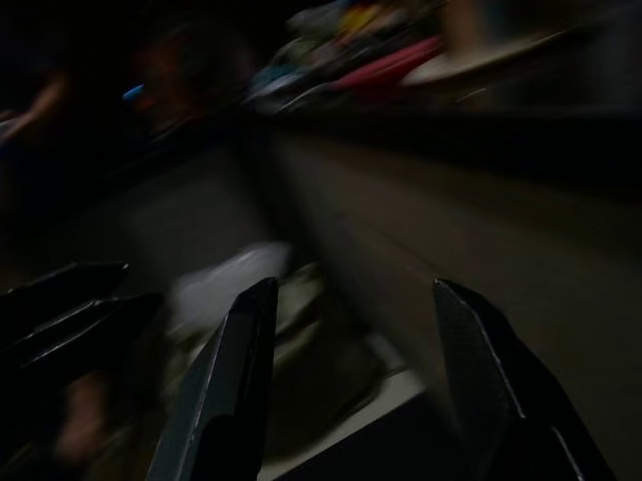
Operator: Estimate, in the real 3D scene, the distance from the spot at pixel <250, 381> to the spot at pixel <289, 179>.
(1) 0.869m (2) 0.448m
Robot: (1) 0.869m
Operator: Please give distance of the spot at pixel <407, 251> from the spot at pixel <286, 320>.
(1) 0.378m (2) 0.239m (3) 0.597m
Robot: (3) 0.597m
Operator: Depth reading at the spot at pixel <407, 251>?
(1) 0.521m (2) 0.796m
Robot: (1) 0.521m
Operator: distance from the spot at pixel <290, 178> to the spot at pixel <271, 312>?
(1) 3.431m (2) 6.928m (3) 0.841m (4) 1.699m
Robot: (3) 0.841m
Operator: How far away does the spot at pixel <286, 320> sit from the point where this was shot?
(1) 2.185m (2) 4.574m (3) 1.044m (4) 9.573m
Robot: (3) 1.044m
Operator: Is the distance from the camera to the spot at pixel <290, 178> smaller than the distance from the camera to the spot at pixel <498, 374>?
(1) No (2) Yes
Robot: (1) No
Operator: How far back from the lens is the spot at pixel <271, 312>?
(1) 0.379m (2) 0.096m (3) 0.049m (4) 0.191m
Robot: (2) 0.096m
Operator: How much distance separates the camera from the spot at pixel <289, 179>?
(1) 0.929m (2) 1.557m
Robot: (1) 0.929m
